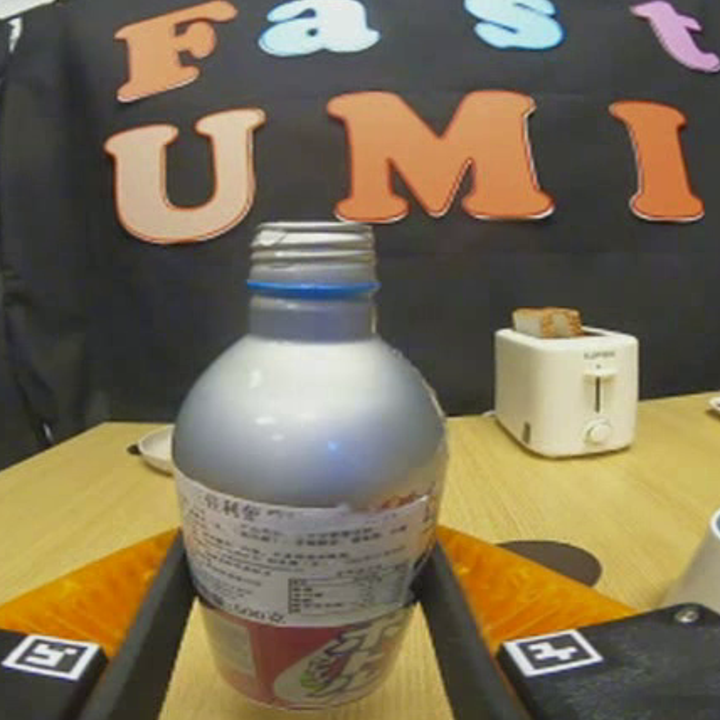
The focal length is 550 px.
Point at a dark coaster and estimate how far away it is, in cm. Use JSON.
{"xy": [562, 557], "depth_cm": 33.7}
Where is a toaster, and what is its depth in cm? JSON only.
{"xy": [569, 375], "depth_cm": 53.6}
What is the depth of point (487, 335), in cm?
88.8
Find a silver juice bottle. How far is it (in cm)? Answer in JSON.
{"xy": [308, 451], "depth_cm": 10.1}
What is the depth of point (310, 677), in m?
0.119
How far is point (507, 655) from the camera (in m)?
0.074
